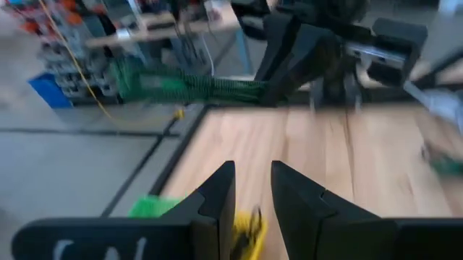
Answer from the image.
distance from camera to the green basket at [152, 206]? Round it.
Somewhere near 45 centimetres.
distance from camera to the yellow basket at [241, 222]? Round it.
Somewhere near 38 centimetres.
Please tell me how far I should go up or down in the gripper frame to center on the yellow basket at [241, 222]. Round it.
The gripper should go 21 centimetres down.
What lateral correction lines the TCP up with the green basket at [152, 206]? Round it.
Probably 17 centimetres to the left.
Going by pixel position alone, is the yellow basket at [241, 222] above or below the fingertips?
The yellow basket at [241, 222] appears below the fingertips in the image.
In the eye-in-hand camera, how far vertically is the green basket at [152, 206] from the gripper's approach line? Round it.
It's 23 centimetres down.
